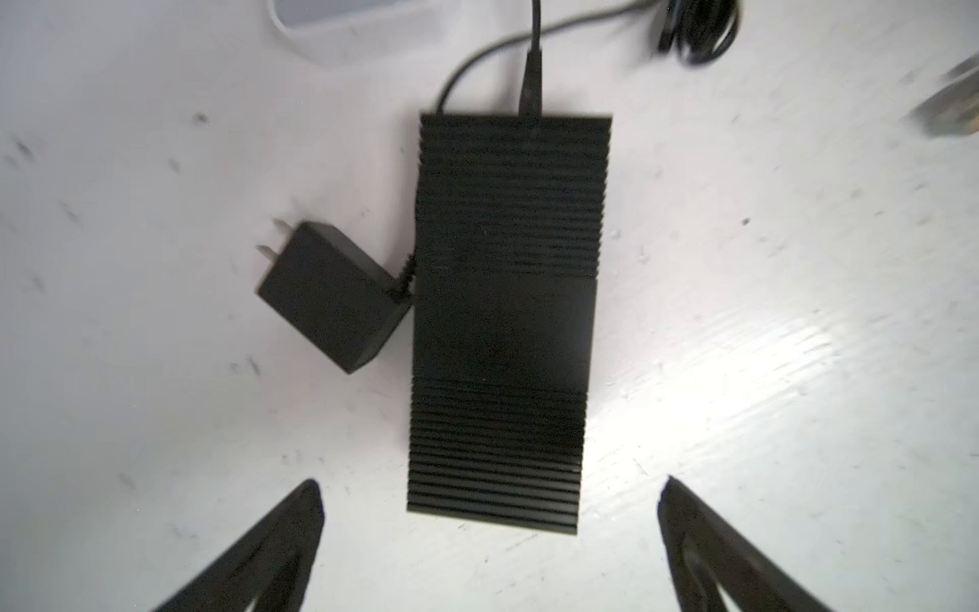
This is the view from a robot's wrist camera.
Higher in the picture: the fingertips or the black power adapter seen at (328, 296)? the black power adapter seen at (328, 296)
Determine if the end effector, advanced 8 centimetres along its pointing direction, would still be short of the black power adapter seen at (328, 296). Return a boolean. false
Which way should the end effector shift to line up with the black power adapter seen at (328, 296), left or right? left
